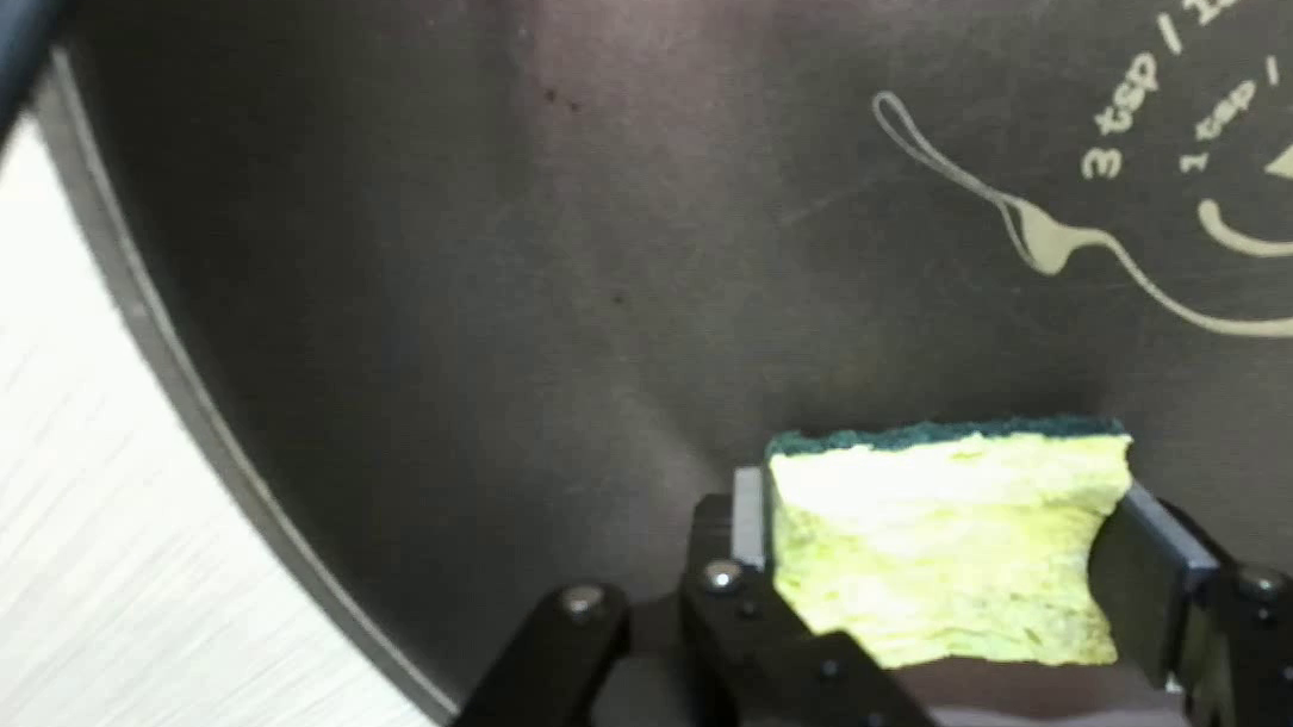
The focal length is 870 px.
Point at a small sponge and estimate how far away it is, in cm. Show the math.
Pixel: (939, 517)
Opposite edges: (948, 424), (952, 655)
Apparent size = √((952 − 948)² + (655 − 424)²) = 231 px
Actual size ≈ 4.2 cm
Distance from the camera = focal length × actual size / apparent size = 870 × 4.2 / 231 = 15.8 cm
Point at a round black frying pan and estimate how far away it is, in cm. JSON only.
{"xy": [538, 240], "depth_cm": 16.0}
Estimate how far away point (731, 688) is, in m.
0.107
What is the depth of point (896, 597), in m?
0.155
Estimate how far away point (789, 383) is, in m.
0.168
